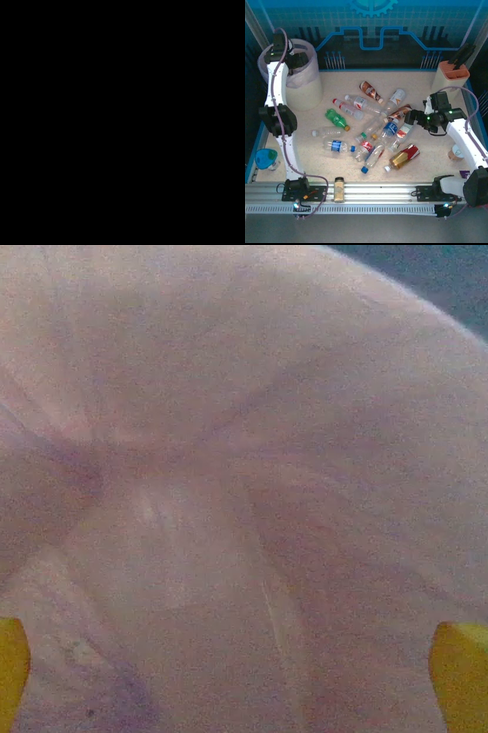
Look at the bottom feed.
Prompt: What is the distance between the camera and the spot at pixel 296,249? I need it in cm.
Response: ~11.7 centimetres

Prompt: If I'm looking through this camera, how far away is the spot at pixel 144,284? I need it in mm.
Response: ~132 millimetres

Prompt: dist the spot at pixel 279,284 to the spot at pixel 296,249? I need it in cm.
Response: ~1.1 centimetres

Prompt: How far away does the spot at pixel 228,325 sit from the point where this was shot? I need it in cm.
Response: ~14.2 centimetres

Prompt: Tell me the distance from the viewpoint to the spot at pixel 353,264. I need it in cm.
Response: ~11.6 centimetres

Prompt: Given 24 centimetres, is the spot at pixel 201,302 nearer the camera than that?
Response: yep

